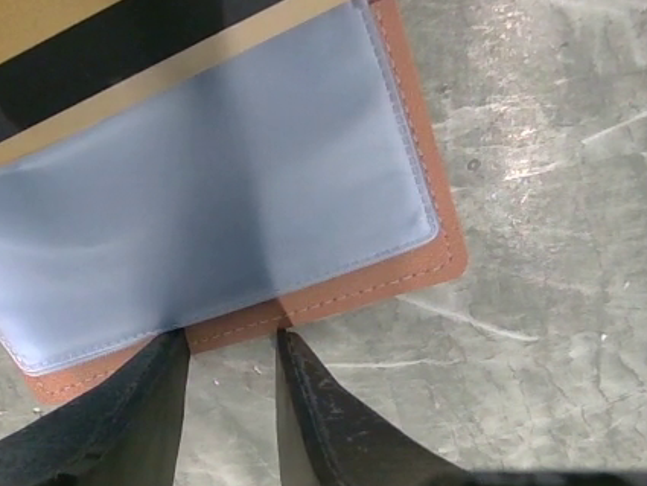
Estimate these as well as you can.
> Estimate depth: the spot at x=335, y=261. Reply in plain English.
From the lens, the spot at x=335, y=261 is about 5.4 in away.
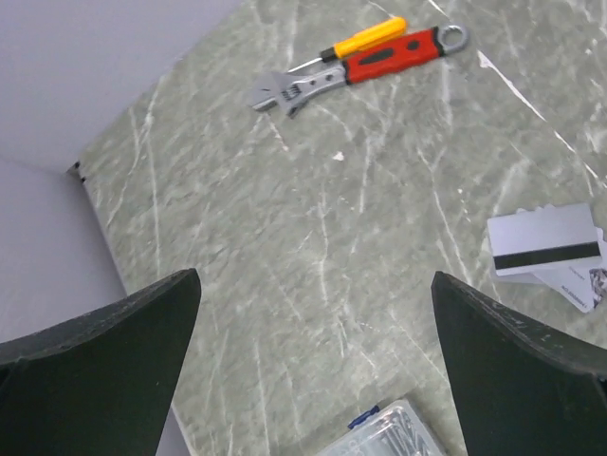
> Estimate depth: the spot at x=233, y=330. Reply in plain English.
From the lens, the spot at x=233, y=330 is about 18.6 in away.
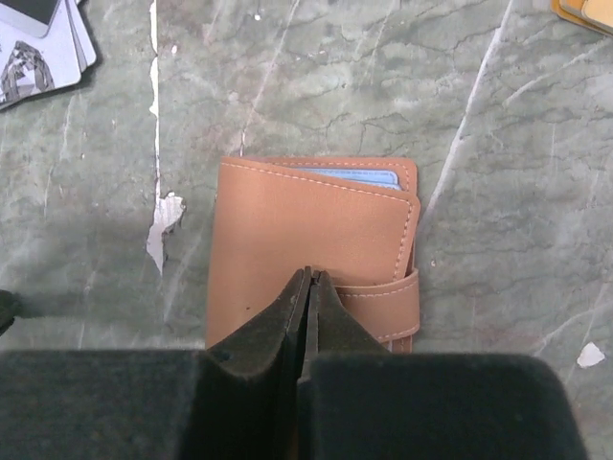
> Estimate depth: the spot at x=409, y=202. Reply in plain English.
From the lens, the spot at x=409, y=202 is about 5.5 in away.
